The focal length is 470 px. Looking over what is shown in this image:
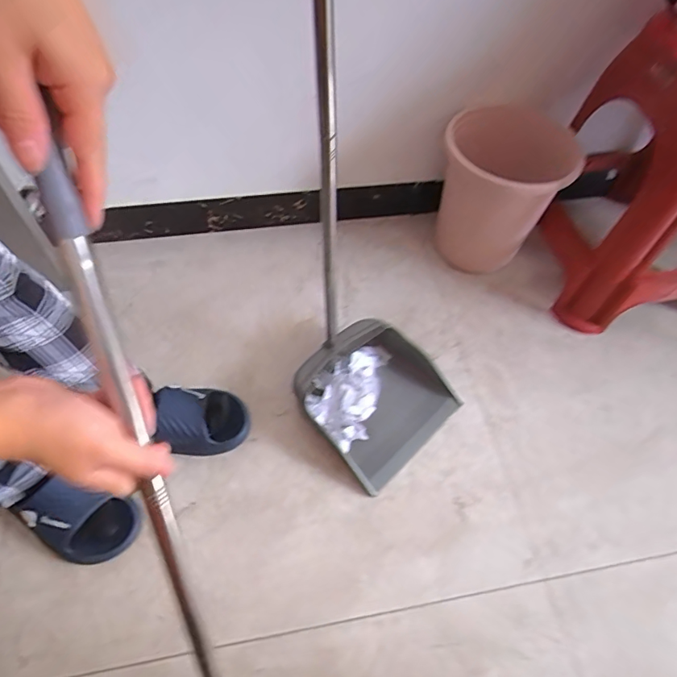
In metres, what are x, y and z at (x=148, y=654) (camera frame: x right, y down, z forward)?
(-0.258, 0.431, 0.645)

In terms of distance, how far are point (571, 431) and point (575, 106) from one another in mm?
604

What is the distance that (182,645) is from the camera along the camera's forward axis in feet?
2.132

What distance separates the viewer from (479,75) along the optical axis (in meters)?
1.002

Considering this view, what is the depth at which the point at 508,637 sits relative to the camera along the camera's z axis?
66.6 centimetres

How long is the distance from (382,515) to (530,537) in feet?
0.763

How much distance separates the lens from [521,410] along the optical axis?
853mm

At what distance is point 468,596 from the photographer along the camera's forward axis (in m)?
0.692

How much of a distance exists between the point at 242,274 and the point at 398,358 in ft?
1.280

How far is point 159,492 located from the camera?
0.345m

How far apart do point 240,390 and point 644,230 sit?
736 mm

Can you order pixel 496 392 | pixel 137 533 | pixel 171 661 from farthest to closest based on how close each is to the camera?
pixel 496 392 > pixel 137 533 > pixel 171 661

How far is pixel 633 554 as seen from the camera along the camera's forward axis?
728 millimetres

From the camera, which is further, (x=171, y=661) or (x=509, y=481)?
(x=509, y=481)

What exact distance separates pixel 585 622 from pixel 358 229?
0.840 metres

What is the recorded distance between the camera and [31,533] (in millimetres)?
714

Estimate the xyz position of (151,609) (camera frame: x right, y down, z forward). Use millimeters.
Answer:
(-266, 385, 672)

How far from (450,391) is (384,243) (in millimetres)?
398

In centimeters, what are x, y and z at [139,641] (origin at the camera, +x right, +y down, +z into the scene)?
(-27.5, 41.8, 65.4)

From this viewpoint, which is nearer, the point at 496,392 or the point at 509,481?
the point at 509,481

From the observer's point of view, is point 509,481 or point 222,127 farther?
point 222,127

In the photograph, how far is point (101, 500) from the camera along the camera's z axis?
2.333ft

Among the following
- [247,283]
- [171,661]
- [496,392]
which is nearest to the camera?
[171,661]
